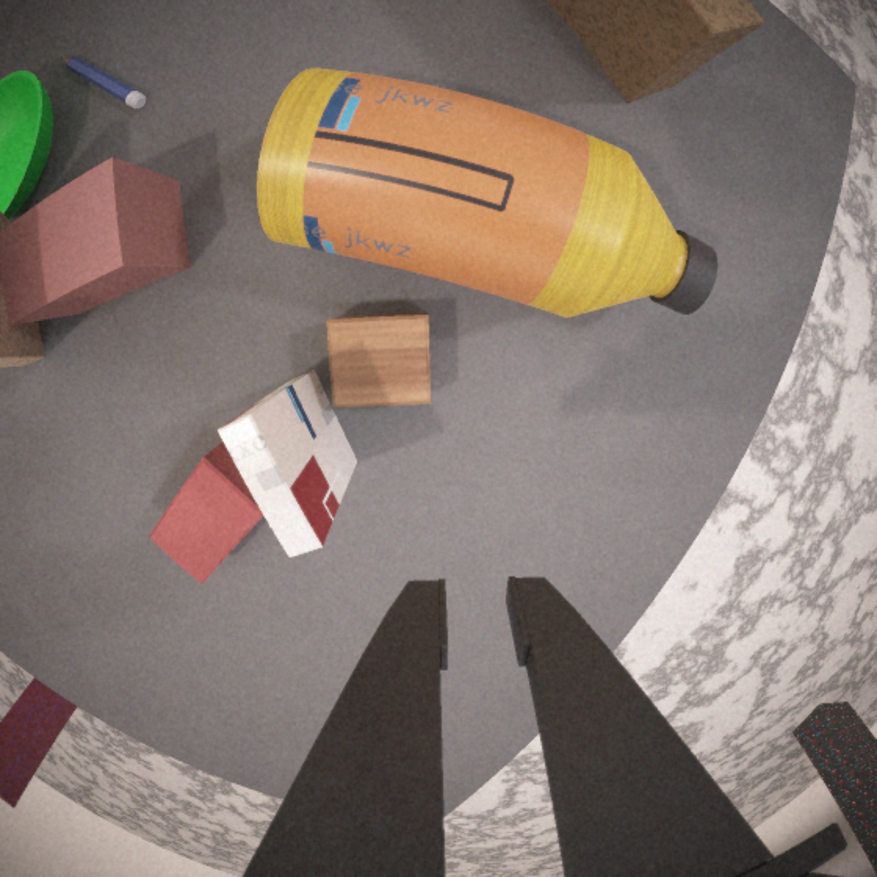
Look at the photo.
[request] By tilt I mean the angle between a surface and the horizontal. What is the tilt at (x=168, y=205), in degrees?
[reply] 90
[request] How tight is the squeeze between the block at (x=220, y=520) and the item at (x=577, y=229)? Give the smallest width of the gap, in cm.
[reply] 9.2
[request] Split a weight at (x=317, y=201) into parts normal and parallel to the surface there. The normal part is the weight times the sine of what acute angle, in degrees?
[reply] 53
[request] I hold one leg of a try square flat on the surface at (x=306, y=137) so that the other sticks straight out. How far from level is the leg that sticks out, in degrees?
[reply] 86
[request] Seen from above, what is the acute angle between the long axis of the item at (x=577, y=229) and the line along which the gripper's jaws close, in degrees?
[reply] 16
